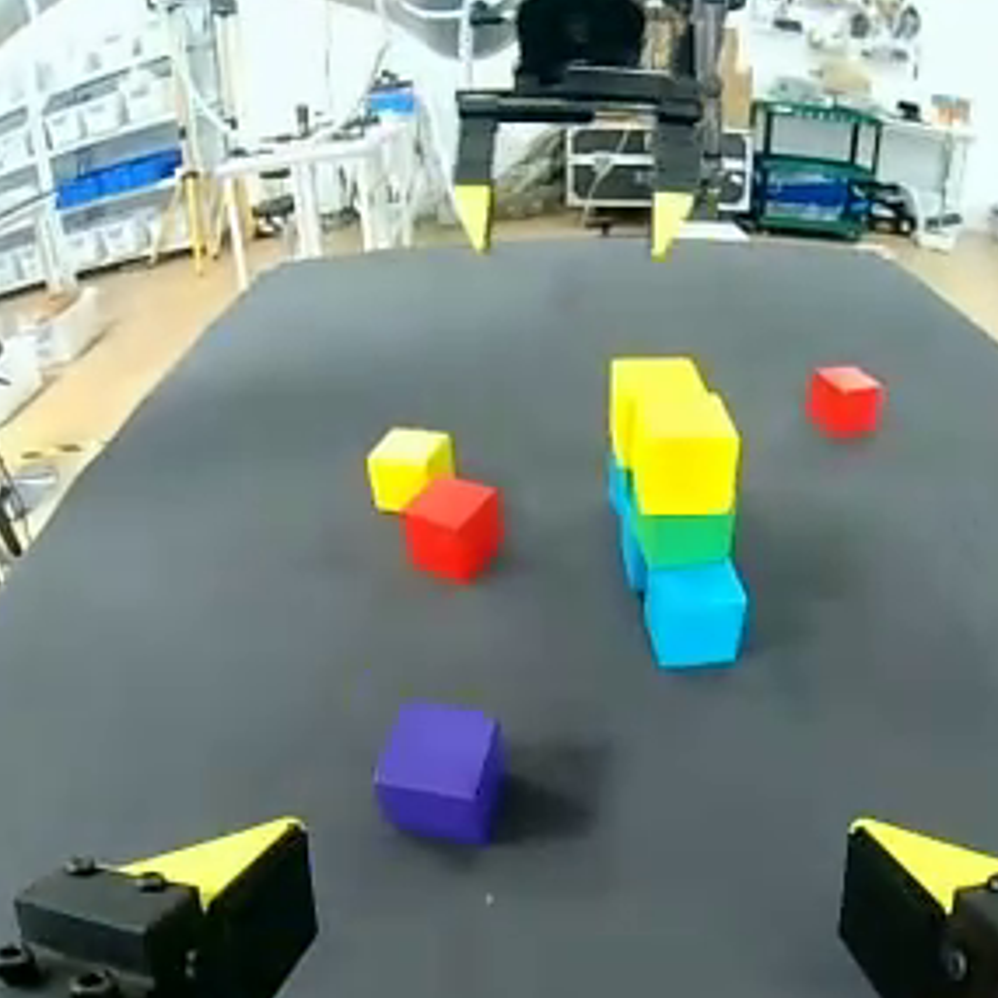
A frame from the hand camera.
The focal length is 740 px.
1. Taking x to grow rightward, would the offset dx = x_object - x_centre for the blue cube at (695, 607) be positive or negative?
positive
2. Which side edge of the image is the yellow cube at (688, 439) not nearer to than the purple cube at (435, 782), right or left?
left
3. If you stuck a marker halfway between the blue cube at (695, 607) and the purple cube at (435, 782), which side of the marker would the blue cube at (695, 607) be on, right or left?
right
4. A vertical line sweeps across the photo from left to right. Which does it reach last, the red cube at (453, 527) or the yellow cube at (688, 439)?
the yellow cube
